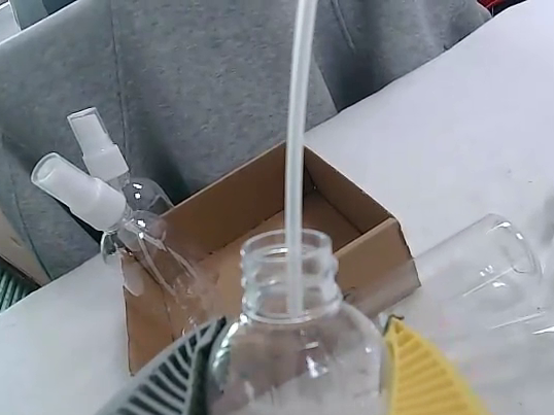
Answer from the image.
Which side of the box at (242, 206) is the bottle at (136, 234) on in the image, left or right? left
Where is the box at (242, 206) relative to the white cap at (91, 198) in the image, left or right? right
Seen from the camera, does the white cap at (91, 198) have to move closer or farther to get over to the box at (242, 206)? farther
